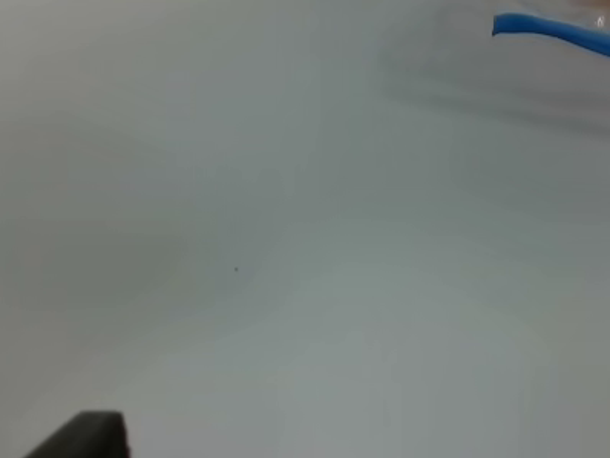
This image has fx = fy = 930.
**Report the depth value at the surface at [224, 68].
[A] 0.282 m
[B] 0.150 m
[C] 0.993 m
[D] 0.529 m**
D

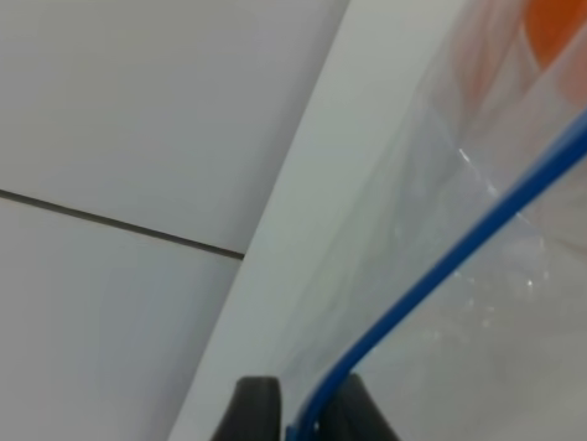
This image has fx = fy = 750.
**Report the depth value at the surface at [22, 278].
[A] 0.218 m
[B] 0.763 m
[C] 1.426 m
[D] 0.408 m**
D

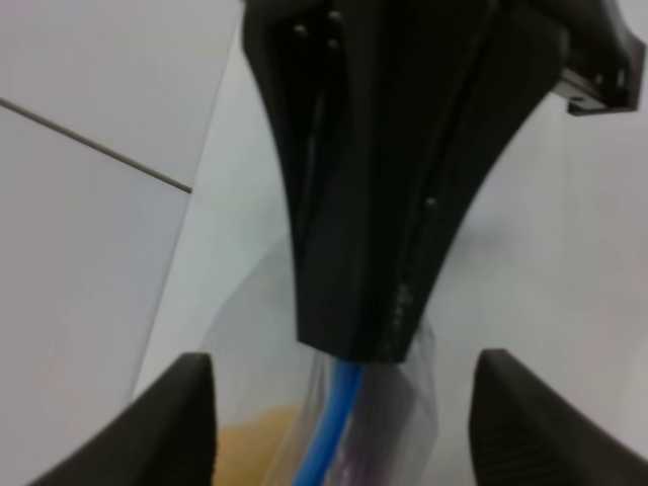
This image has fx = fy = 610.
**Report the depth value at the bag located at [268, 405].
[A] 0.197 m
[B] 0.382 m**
B

